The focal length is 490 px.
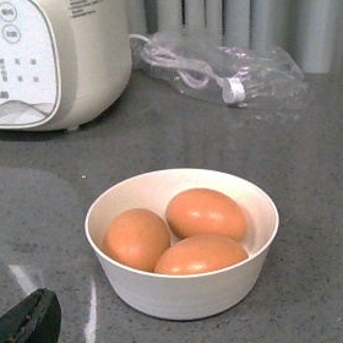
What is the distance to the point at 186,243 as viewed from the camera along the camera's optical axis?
0.284 m

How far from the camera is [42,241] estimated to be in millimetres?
367

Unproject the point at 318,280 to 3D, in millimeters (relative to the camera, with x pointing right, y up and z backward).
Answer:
(97, -72, -312)

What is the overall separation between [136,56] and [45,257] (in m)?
0.458

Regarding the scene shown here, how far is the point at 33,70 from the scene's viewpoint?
473mm

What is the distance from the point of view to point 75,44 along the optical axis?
482mm

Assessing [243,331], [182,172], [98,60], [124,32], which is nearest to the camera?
[243,331]

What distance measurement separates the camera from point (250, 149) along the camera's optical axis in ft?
1.631

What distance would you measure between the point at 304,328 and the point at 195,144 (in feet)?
0.893

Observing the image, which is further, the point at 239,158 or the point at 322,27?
the point at 322,27

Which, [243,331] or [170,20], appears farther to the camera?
[170,20]

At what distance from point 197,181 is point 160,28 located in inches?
17.18

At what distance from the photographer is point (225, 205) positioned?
12.86 inches

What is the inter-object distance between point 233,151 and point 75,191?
0.533ft

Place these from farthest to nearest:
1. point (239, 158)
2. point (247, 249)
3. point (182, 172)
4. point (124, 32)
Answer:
1. point (124, 32)
2. point (239, 158)
3. point (182, 172)
4. point (247, 249)

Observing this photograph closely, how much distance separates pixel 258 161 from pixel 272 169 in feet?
0.070

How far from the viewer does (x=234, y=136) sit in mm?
527

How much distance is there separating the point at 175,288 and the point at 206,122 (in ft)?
1.071

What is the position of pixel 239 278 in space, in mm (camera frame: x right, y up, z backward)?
(38, -61, -271)

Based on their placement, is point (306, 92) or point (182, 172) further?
point (306, 92)

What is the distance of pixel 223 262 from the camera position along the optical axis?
27.2 centimetres

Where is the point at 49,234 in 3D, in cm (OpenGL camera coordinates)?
(-9.1, -4.8, -37.4)

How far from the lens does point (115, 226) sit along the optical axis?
31.2 centimetres
